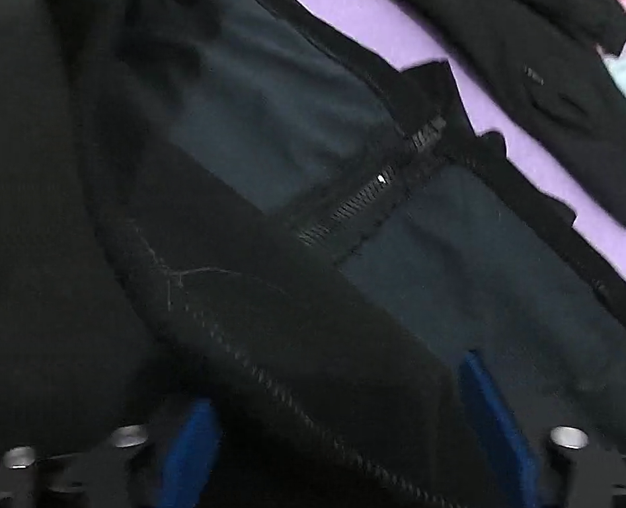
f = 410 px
<question>Let me check the distance from the point at (397, 34) to the point at (489, 47). Give it in millimeters.</question>
<answer>Straight line: 100 millimetres.</answer>
<question>Let me check the distance from the point at (543, 60) to the point at (580, 48). Give it in millimeters.</question>
<answer>Straight line: 101 millimetres.</answer>
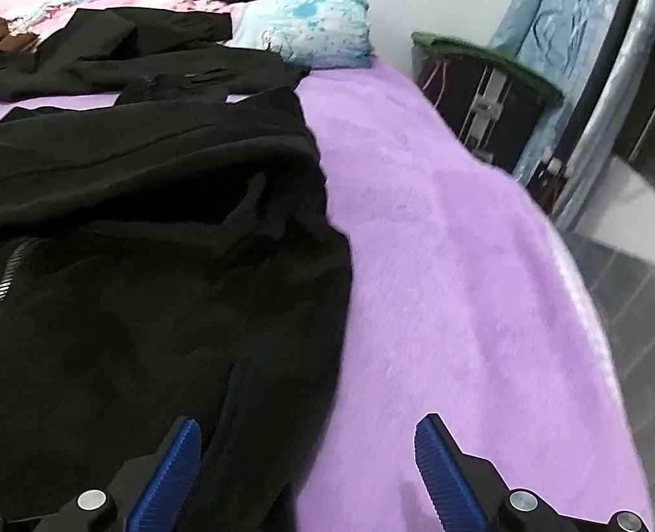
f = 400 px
<question>Let me check the distance from the point at (356, 184) to the point at (150, 105). Give it in millimeters.</question>
<answer>Straight line: 216 millimetres.</answer>
<question>Let me check the distance from the point at (543, 282) to the point at (319, 497). Give it in millimeters.</question>
<answer>Straight line: 216 millimetres.</answer>
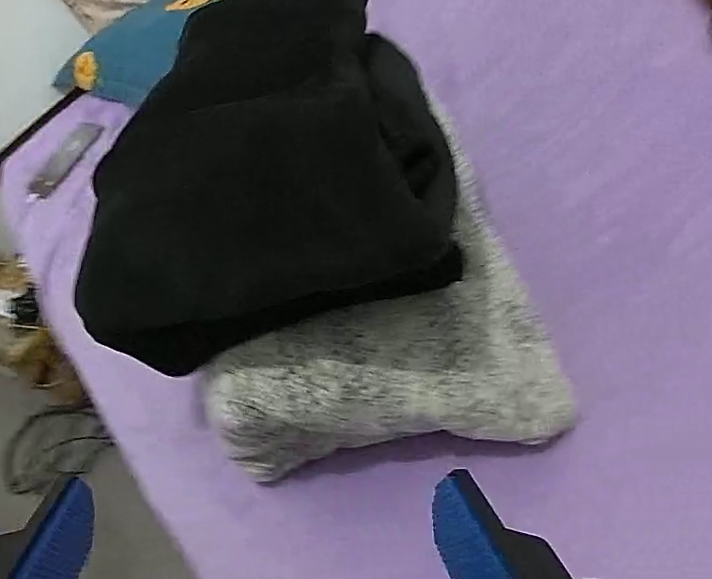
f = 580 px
<question>Let me check the distance from the point at (241, 415) to the point at (548, 310). Give it in millimeters.</question>
<answer>Straight line: 245 millimetres.</answer>
<question>Let me check the distance from the point at (93, 460) to the point at (154, 529). Give it in millimeters.</question>
<answer>Straight line: 251 millimetres.</answer>
